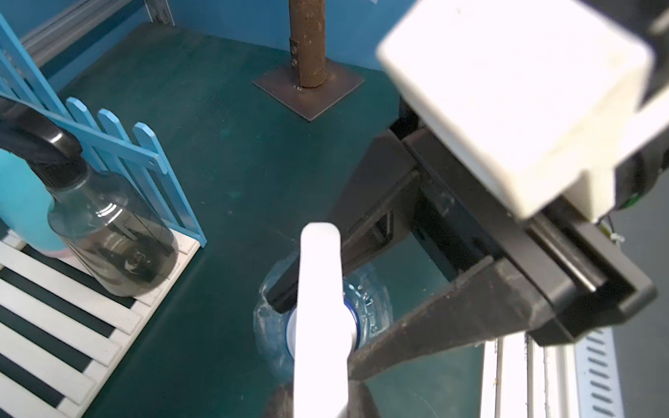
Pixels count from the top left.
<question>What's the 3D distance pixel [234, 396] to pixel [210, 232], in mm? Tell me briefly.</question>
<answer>Roughly 170 millimeters in a straight line.</answer>
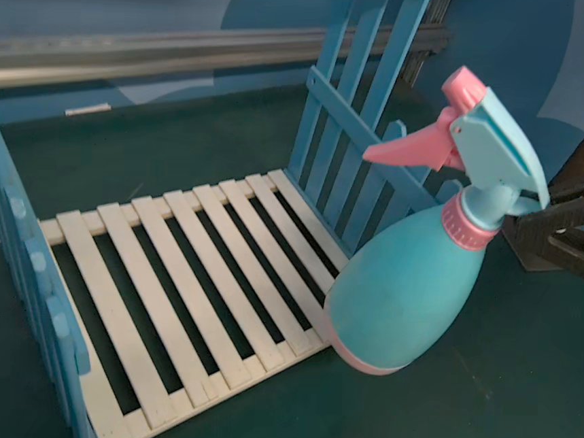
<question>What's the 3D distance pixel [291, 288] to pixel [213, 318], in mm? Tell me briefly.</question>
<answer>Roughly 78 millimeters in a straight line.</answer>
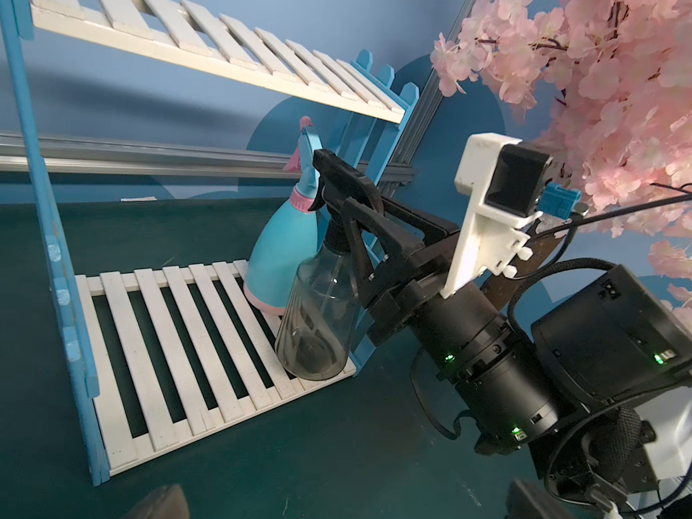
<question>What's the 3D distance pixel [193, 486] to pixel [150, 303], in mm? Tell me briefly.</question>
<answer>Roughly 188 millimeters in a straight line.</answer>
